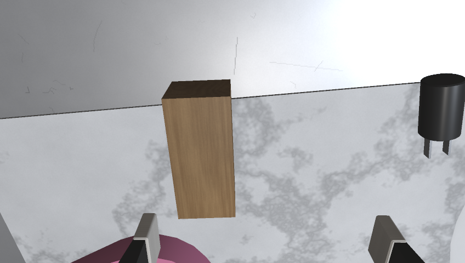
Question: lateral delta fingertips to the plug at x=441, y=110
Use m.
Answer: 0.112 metres right, approximately.

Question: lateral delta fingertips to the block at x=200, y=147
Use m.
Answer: 0.033 metres left, approximately.

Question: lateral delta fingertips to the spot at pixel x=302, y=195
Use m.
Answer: 0.039 metres right, approximately.

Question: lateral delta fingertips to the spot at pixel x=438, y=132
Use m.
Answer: 0.115 metres right, approximately.

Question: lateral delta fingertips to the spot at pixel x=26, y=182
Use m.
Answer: 0.170 metres left, approximately.

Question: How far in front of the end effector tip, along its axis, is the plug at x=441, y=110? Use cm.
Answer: 7.5 centimetres or so.

